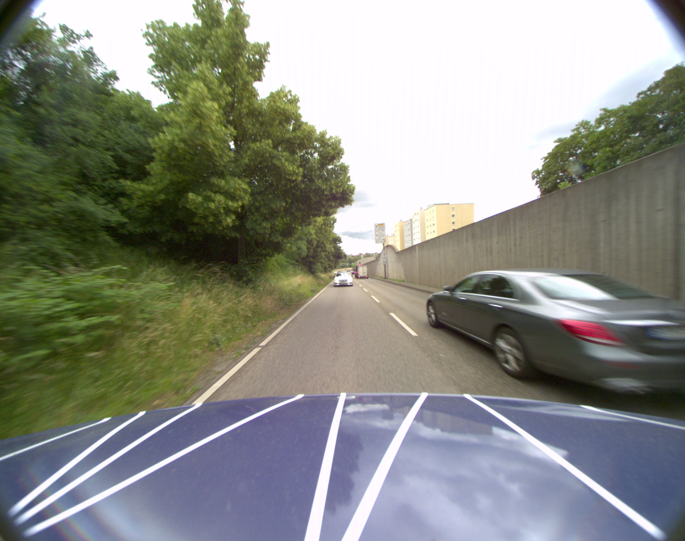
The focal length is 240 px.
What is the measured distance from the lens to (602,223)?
5.26m

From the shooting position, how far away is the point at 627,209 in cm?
478

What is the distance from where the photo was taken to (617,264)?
504 cm

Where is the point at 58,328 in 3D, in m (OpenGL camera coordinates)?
(-3.61, -0.69, -3.04)

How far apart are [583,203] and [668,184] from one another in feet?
4.98

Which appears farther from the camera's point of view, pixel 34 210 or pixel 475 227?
pixel 475 227

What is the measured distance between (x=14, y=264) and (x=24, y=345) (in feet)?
7.81

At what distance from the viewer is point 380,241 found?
1332 inches

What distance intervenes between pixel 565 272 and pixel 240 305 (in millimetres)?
9286

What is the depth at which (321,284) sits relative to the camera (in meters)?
25.7

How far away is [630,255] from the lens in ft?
15.7

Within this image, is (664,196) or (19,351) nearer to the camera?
(19,351)

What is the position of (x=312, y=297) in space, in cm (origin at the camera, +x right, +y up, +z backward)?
(-198, -156, -1530)

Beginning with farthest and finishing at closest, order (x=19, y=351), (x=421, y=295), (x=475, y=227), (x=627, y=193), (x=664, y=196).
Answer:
(x=421, y=295) > (x=475, y=227) > (x=627, y=193) > (x=664, y=196) > (x=19, y=351)

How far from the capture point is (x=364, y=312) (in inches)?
364

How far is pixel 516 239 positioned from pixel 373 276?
38.7 meters

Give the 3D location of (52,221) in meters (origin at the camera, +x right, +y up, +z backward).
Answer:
(-5.53, 0.99, -4.57)

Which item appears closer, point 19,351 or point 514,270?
point 19,351

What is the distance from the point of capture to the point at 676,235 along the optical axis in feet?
13.5

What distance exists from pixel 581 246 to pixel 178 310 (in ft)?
31.7

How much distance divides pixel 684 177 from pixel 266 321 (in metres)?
9.61

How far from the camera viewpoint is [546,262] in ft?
22.4

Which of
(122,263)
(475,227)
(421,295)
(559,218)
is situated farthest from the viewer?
(421,295)
